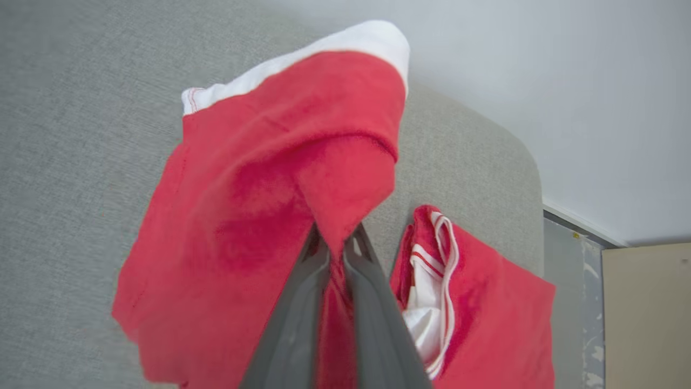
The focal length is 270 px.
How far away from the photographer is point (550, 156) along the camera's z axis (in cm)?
56.7

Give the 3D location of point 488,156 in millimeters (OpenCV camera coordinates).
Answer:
(180, -73, 332)

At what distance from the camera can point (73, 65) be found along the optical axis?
19.1 centimetres

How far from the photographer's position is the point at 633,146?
48.2 cm

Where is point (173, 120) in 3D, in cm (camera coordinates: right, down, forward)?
(-13.6, -7.4, 20.5)

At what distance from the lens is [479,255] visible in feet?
0.771

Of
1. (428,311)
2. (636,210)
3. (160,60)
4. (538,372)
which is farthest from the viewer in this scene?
(636,210)

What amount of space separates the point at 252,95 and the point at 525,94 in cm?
49.0

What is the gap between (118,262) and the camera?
0.175 meters

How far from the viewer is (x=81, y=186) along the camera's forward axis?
0.176 meters

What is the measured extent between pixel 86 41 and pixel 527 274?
0.452 m

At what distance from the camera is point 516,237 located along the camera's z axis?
0.309 m

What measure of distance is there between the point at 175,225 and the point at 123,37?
0.182m

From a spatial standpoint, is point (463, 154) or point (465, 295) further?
point (463, 154)

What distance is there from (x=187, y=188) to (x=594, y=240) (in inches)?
44.33

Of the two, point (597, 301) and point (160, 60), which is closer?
point (160, 60)

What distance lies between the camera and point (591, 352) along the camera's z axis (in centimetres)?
74.3
